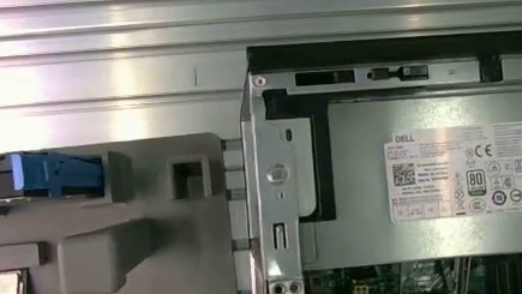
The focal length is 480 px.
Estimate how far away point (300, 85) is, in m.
0.21
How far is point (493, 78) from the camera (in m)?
0.21
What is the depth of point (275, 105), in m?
0.21
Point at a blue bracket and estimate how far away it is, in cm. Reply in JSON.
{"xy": [41, 173], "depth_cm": 22.1}
